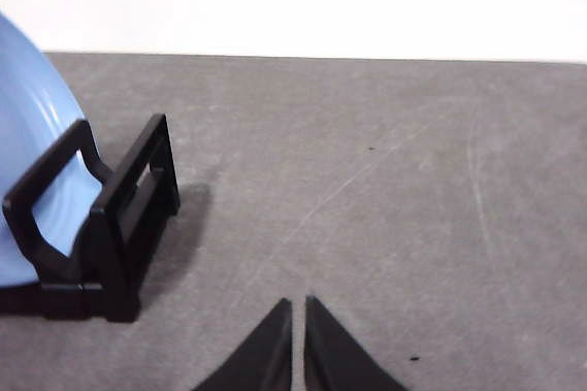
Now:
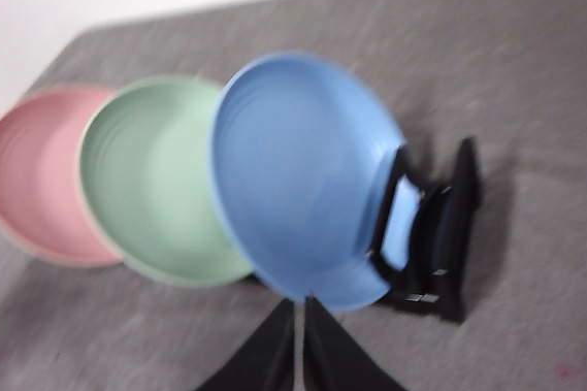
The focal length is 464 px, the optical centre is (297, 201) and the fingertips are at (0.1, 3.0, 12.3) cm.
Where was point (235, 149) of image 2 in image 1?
out of view
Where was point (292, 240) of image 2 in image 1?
out of view
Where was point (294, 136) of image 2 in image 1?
out of view
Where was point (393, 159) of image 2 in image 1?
[70, 128]
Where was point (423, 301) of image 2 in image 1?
[82, 290]
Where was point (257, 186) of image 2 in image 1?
out of view
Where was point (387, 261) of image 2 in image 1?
[36, 232]
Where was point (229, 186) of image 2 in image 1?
out of view
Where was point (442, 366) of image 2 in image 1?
[98, 371]
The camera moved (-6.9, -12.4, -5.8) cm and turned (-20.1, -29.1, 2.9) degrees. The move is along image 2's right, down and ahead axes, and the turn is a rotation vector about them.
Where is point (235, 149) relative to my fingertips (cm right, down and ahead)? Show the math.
In image 1: out of view, so can't triangulate
Depth ≈ 33.8 cm
Right of the camera = (x - centre x) · depth / focal length = (235 - 297) · 33.8 / 464 = -4.5 cm
Down from the camera = (y - centre y) · depth / focal length = (149 - 201) · 33.8 / 464 = -3.8 cm
Offset = (right, down, depth) - fingertips = (-4.5, -3.8, 33.8) - (0.1, 3.0, 12.3) = (-4.6, -6.8, 21.5) cm
Between the fingers? no
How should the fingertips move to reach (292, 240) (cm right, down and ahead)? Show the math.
In image 1: out of view, so can't triangulate
Depth ≈ 35.3 cm
Right of the camera = (x - centre x) · depth / focal length = (292 - 297) · 35.3 / 464 = -0.4 cm
Down from the camera = (y - centre y) · depth / focal length = (240 - 201) · 35.3 / 464 = 3.0 cm
Offset = (right, down, depth) - fingertips = (-0.4, 3.0, 35.3) - (0.1, 3.0, 12.3) = (-0.5, 0.0, 23.0) cm
Between the fingers? no
